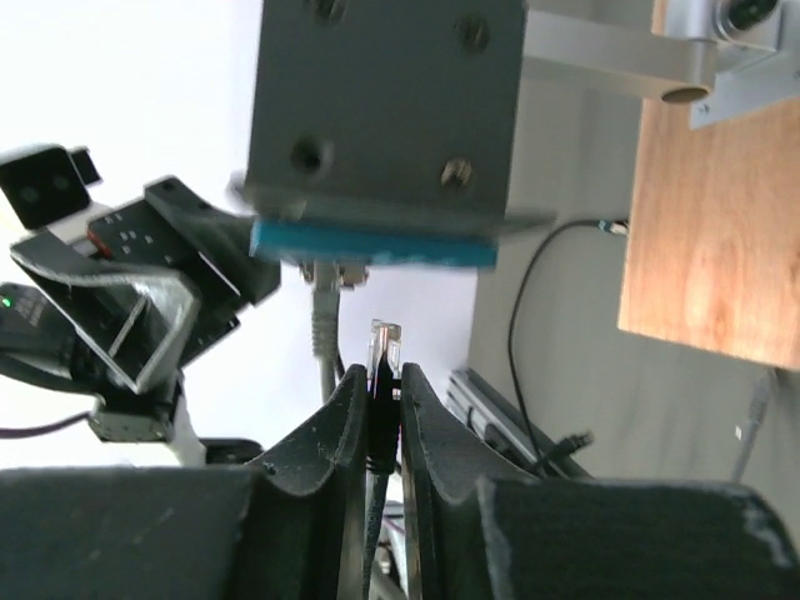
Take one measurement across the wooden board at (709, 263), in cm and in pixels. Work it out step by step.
Real span ≈ 17.0 cm
Edge pixels: (709, 128), (709, 349)
Span in the image = 349 - 128 = 221 px
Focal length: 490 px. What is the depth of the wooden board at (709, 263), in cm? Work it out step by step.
Distance from the camera = focal length · real span / span in the image = 490 · 17.0 / 221 = 37.7 cm
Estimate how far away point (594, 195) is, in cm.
53.2
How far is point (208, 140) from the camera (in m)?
0.801
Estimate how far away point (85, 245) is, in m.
0.280
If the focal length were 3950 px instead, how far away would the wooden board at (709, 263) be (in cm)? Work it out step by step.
Distance from the camera = focal length · real span / span in the image = 3950 · 17.0 / 221 = 303.8 cm
